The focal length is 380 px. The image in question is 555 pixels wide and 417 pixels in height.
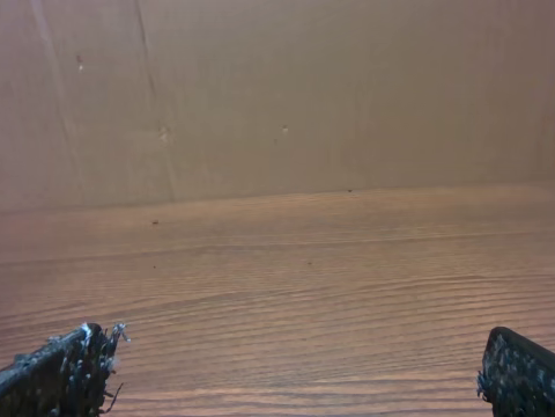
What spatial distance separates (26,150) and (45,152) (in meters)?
0.029

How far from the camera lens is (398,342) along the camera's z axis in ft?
1.072

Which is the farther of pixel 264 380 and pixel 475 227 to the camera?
pixel 475 227

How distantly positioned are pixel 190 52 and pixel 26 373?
55.2cm

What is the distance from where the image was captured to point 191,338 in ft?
1.168

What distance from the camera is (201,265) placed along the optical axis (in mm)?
463

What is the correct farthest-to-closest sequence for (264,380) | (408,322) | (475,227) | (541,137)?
(541,137)
(475,227)
(408,322)
(264,380)

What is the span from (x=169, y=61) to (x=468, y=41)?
44.4cm

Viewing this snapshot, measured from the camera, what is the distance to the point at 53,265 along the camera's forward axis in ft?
1.619

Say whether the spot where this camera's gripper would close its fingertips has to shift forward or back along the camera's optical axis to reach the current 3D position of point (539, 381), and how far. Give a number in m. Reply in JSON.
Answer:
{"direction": "back", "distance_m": 0.024}

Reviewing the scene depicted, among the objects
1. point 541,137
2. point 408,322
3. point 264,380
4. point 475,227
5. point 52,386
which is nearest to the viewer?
point 52,386

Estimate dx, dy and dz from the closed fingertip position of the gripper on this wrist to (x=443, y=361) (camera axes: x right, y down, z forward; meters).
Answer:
(0.132, 0.093, 0.208)

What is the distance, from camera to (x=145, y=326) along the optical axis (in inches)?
14.85

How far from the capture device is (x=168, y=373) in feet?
1.055

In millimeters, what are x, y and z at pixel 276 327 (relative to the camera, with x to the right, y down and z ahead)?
(0, 112, 358)

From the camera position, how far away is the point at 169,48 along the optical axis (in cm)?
55.0

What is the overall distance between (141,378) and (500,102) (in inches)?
24.19

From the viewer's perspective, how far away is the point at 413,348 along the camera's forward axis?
32.0cm

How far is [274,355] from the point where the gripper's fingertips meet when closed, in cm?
25.2

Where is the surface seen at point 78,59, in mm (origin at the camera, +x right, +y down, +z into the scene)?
(-288, -215, 559)

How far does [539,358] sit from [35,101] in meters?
0.687

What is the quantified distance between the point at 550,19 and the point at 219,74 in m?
0.498

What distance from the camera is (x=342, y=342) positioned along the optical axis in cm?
33.3

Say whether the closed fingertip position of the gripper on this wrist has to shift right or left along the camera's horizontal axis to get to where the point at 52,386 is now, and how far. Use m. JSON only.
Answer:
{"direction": "left", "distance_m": 0.049}

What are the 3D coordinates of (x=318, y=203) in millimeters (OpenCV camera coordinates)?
(67, -8, 599)

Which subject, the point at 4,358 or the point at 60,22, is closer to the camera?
the point at 4,358

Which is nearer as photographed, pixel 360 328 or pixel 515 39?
pixel 360 328
